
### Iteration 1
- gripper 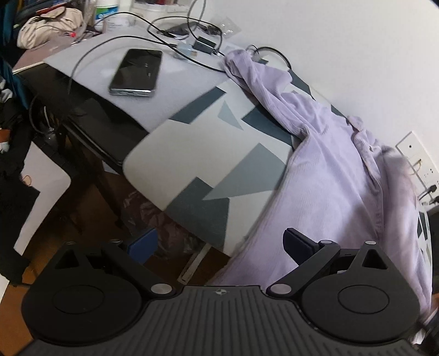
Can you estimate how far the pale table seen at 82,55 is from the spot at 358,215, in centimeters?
about 66.5 cm
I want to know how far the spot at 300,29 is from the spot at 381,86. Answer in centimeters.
about 31.5 cm
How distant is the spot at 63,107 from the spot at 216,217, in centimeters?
about 31.9 cm
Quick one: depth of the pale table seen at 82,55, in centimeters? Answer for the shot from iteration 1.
about 30.5 cm
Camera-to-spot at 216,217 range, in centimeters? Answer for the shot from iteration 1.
about 24.9 cm

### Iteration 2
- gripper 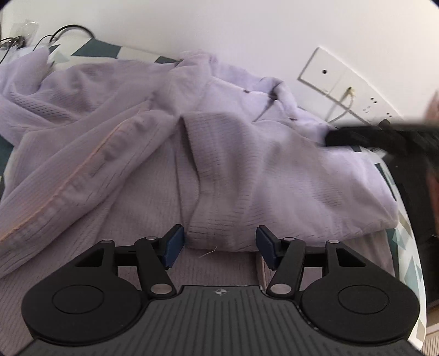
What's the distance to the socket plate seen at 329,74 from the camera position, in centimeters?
about 36.8 cm
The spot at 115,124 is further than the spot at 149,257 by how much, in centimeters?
about 9.4 cm

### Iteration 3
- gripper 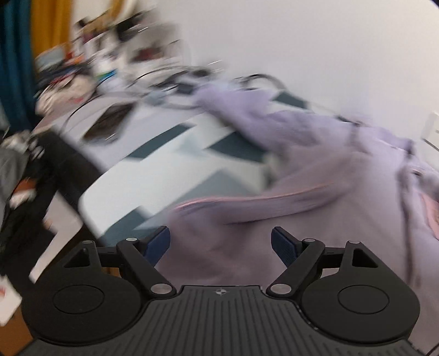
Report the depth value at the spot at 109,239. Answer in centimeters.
about 22.1 cm
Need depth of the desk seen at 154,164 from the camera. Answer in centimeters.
about 31.0 cm

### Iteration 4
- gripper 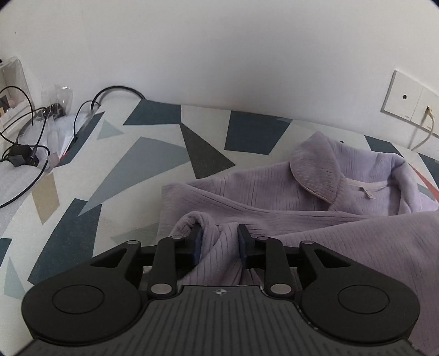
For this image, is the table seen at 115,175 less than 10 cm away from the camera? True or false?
false
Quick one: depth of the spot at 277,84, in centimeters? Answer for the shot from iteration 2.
about 37.6 cm
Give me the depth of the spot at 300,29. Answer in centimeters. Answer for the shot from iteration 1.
about 46.5 cm
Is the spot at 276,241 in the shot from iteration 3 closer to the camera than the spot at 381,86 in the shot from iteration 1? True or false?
true
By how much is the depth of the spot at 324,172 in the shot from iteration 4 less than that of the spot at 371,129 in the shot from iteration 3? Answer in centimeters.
21.6 cm
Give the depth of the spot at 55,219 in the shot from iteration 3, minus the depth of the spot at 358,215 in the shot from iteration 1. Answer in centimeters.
17.4 cm
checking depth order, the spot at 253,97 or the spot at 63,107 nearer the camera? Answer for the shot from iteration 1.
the spot at 63,107
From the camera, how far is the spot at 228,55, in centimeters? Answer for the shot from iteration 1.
about 41.5 cm
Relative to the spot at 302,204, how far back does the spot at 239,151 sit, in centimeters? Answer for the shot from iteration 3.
about 11.0 cm
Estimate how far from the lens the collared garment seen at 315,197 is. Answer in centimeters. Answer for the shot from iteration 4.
about 19.5 cm
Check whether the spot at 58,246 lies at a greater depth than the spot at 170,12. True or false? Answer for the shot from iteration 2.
false
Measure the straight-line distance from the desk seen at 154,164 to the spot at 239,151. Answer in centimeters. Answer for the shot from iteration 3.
about 14.4 cm
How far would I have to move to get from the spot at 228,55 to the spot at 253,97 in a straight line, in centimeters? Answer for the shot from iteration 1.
about 12.6 cm
